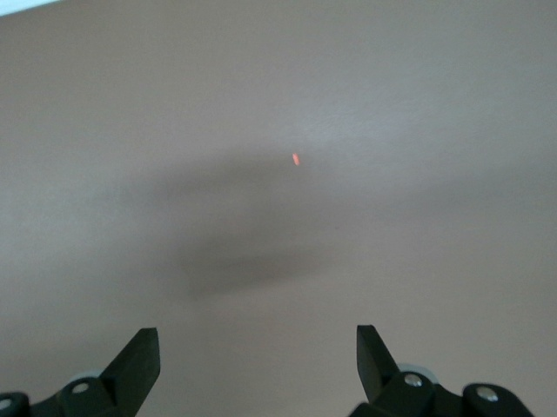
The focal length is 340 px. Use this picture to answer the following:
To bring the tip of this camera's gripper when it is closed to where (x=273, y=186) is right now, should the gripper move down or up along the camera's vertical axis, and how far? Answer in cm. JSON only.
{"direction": "up", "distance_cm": 8.3}

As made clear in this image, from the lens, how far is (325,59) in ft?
1.027

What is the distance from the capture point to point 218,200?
340 mm

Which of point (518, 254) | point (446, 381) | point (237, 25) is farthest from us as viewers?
point (446, 381)

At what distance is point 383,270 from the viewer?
13.50 inches

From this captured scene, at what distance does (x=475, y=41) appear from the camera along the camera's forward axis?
0.304m

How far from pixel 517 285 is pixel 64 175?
47.6 cm

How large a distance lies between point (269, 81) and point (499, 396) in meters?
0.294

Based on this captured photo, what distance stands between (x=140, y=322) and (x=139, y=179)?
0.157 meters

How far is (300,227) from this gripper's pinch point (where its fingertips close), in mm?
184

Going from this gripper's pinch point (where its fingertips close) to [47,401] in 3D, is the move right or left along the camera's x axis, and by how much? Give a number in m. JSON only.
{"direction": "left", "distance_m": 0.063}

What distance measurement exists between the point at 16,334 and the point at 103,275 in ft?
0.424

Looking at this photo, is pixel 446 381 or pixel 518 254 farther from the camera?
pixel 446 381

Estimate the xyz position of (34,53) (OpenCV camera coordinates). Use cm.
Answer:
(-24.0, -15.3, 32.5)

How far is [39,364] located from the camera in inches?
14.97

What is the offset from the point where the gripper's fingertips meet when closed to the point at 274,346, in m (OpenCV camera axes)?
(0.004, 0.088, 0.199)

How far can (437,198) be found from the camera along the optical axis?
32.8cm

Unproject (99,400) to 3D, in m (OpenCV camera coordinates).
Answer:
(-0.052, 0.055, 0.096)

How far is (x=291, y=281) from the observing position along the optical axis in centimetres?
35.0

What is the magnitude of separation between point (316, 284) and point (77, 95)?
0.999ft

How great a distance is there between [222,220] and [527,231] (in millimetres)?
304

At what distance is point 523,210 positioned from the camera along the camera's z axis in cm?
32.6

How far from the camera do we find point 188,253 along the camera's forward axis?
35.1 centimetres

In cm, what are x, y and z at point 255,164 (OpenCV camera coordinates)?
(-2.5, -4.5, 33.2)

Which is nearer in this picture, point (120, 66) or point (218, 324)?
point (120, 66)

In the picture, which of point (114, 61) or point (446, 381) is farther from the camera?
point (446, 381)

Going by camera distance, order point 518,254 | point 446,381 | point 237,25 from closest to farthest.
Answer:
point 237,25 → point 518,254 → point 446,381
